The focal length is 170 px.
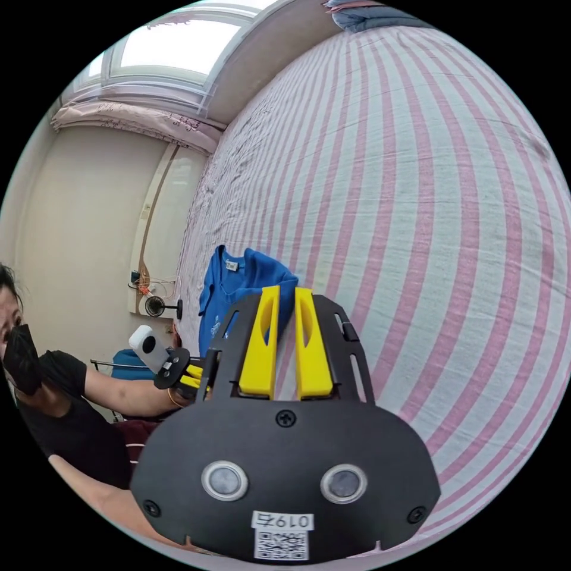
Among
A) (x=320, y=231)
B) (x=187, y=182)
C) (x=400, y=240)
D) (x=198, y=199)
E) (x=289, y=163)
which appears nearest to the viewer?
(x=400, y=240)

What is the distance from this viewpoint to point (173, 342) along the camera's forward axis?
177.2 centimetres

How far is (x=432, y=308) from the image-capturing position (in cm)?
10.1

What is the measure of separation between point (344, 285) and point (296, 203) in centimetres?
16.2

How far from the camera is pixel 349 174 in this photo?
0.173 metres

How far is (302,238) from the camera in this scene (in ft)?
0.759

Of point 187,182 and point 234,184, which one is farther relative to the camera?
point 187,182

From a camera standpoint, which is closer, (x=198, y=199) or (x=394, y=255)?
(x=394, y=255)

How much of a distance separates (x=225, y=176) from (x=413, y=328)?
993mm

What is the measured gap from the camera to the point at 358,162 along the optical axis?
16.2 cm

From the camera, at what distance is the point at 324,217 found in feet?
0.662

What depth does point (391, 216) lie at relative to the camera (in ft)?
0.440

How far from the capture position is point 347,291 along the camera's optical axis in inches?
6.61

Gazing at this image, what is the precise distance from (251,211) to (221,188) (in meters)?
0.560

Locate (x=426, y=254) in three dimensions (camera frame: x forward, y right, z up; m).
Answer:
(0.108, 0.116, 0.029)

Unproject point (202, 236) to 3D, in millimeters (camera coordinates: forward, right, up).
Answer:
(950, -542, 335)

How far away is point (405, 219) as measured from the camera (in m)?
0.123

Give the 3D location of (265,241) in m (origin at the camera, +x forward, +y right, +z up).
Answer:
(0.314, -0.043, 0.092)

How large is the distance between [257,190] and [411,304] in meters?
0.401

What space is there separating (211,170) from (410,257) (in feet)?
5.812

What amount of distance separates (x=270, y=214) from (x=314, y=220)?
0.127 m

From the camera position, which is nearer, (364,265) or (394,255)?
(394,255)

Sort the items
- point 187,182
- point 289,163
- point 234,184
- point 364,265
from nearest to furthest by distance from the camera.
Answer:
point 364,265 < point 289,163 < point 234,184 < point 187,182
